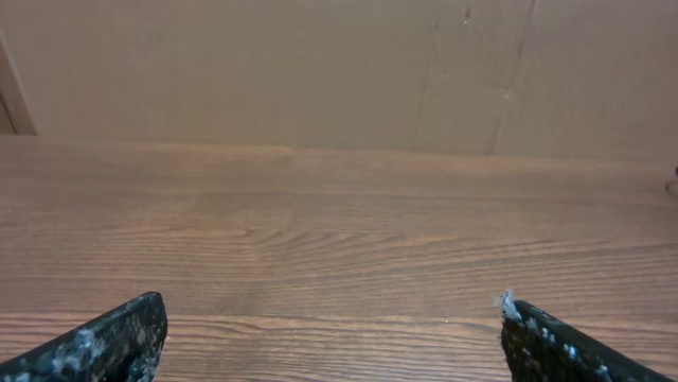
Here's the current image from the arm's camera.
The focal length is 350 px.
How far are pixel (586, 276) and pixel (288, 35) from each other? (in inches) 20.0
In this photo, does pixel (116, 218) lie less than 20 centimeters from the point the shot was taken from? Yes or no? no
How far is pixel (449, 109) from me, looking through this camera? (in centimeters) 60.1
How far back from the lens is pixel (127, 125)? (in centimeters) 59.9
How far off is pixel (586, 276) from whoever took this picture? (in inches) 14.3
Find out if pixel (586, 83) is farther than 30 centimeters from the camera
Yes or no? yes
